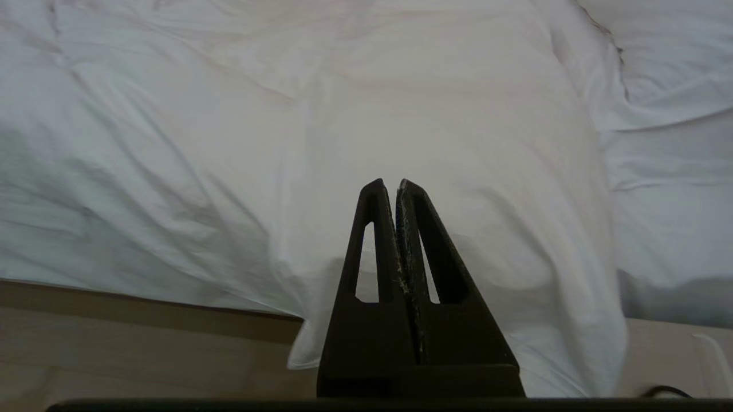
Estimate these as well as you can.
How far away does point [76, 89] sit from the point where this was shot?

Approx. 50.2 cm

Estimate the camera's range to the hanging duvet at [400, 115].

Approx. 43.6 cm

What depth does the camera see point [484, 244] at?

Approx. 37.4 cm

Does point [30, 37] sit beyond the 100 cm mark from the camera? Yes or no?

No

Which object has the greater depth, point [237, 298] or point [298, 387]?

Point [298, 387]

